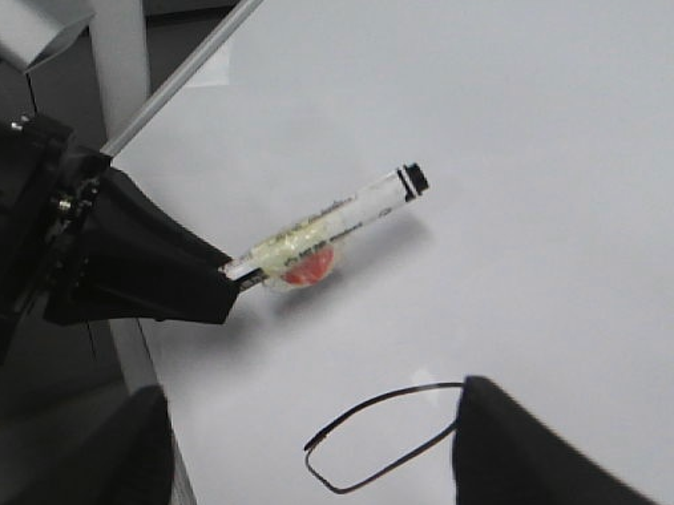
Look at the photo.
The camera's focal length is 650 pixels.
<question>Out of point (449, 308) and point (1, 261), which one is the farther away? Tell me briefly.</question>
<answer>That's point (449, 308).</answer>
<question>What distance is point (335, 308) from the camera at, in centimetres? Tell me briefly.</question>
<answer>Depth: 32.2 centimetres.</answer>
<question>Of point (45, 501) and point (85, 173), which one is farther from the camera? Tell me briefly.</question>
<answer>I'd go with point (85, 173).</answer>
